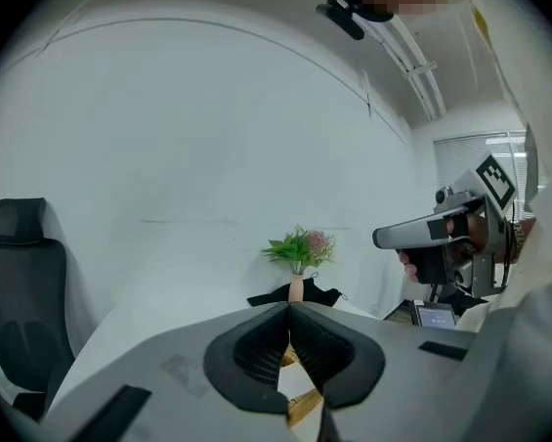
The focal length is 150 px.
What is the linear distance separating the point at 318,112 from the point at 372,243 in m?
0.958

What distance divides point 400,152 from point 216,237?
1950 mm

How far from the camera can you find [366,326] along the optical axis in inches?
2.20

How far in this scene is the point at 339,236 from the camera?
0.790 metres

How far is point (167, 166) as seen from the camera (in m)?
0.425

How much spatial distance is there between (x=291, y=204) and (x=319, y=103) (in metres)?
0.644

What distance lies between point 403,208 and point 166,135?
6.522 feet

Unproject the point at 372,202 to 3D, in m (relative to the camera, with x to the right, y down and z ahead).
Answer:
(0.703, -0.140, 0.953)

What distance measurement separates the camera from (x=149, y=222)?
1.322 feet

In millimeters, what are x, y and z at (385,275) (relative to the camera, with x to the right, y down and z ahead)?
(1037, 508, 1139)

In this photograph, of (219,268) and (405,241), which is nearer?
(405,241)

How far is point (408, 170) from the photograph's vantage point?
1406 mm

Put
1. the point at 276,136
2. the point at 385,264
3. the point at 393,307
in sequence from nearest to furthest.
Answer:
the point at 276,136 < the point at 385,264 < the point at 393,307

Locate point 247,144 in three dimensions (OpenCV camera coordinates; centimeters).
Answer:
(-11.3, -30.3, 54.8)

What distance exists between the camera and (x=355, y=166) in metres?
0.849

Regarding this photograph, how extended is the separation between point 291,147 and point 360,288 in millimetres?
1044

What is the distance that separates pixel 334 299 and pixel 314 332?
56.4 centimetres

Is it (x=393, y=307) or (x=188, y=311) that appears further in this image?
(x=393, y=307)

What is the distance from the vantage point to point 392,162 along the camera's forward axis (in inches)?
44.77

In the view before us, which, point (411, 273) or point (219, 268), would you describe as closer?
point (411, 273)

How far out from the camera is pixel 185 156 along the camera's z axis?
0.449m

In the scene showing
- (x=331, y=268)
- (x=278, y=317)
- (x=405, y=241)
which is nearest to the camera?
(x=278, y=317)

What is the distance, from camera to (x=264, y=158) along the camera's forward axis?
1.902 ft
